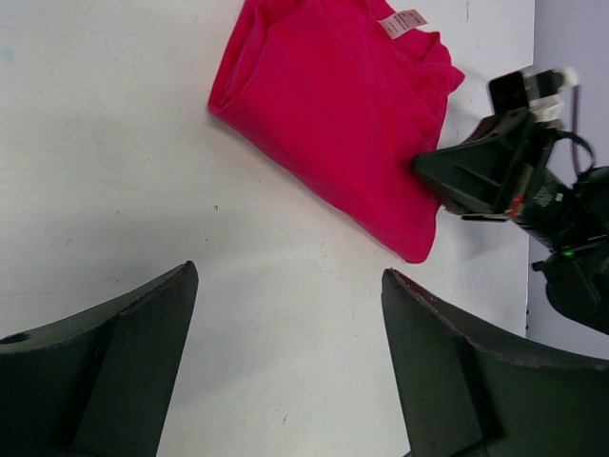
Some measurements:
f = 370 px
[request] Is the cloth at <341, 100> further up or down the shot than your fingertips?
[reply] up
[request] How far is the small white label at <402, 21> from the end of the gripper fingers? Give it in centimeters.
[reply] 29
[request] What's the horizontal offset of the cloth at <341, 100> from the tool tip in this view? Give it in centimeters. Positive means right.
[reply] 3
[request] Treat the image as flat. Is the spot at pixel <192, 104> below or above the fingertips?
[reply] above
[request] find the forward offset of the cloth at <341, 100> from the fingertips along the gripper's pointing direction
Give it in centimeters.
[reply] 17
